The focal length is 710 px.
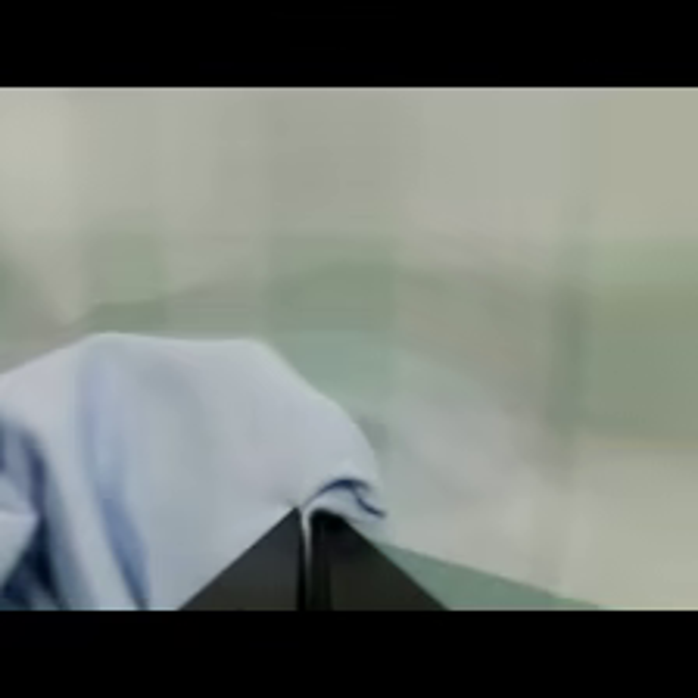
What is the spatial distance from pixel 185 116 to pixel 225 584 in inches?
5.47

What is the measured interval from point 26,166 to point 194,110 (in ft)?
0.278

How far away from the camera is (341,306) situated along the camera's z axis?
0.194 meters

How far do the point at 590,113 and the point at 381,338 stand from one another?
2.79 inches

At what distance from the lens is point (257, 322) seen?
0.212 meters

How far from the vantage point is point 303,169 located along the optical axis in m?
0.191

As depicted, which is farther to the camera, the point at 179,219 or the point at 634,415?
the point at 179,219

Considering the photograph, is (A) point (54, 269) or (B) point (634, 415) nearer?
(B) point (634, 415)

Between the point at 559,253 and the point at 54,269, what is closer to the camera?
the point at 559,253

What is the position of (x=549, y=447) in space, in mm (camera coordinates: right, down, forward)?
(58, 14, 168)

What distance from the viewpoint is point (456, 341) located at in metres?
0.177

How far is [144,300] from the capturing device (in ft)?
0.780

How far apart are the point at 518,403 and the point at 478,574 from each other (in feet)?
0.153

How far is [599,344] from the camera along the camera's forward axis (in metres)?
0.157

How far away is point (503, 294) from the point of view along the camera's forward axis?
0.548ft

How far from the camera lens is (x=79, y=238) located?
250 mm

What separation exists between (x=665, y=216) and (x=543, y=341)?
1.40 inches

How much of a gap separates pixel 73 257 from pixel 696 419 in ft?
0.661

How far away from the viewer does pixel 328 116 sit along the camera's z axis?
18.4 cm

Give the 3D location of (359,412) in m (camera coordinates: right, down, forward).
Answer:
(0.016, 0.007, 0.197)

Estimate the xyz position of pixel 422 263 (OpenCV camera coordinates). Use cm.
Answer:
(3.0, -3.1, 17.7)
